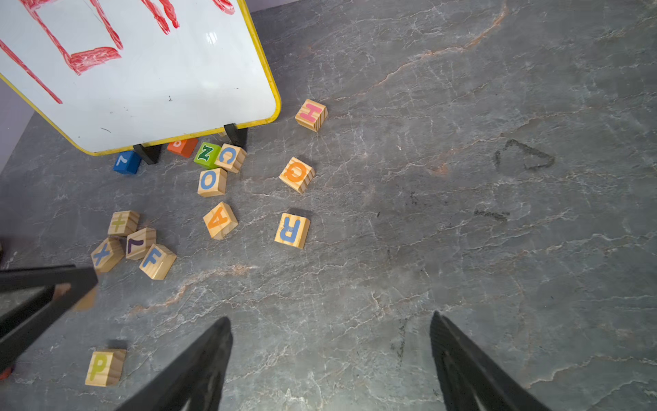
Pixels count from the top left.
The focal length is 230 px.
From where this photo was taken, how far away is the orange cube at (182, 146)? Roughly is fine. Roughly 32 cm.
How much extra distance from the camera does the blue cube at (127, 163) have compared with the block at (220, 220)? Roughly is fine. Roughly 7 cm.
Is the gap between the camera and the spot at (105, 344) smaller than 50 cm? Yes.
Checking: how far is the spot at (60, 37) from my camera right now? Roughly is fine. Roughly 25 cm.
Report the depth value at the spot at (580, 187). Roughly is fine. Roughly 21 cm.
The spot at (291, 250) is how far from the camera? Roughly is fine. Roughly 25 cm.
